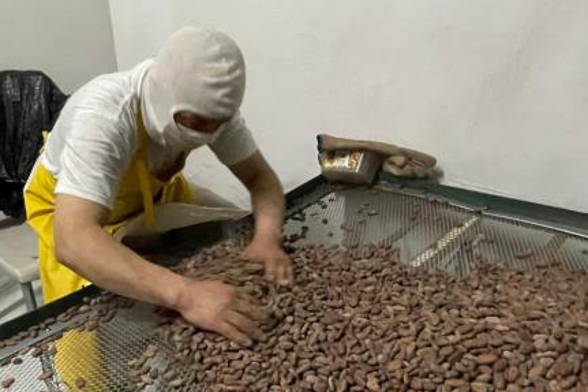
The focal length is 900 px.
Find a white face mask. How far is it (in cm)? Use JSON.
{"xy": [193, 86], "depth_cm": 197.7}
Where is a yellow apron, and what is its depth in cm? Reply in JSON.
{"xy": [120, 212], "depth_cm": 236.9}
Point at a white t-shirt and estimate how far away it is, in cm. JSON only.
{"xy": [113, 137], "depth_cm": 209.7}
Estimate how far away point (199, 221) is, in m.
2.383
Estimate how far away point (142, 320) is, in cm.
197.2
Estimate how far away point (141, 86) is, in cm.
216.7
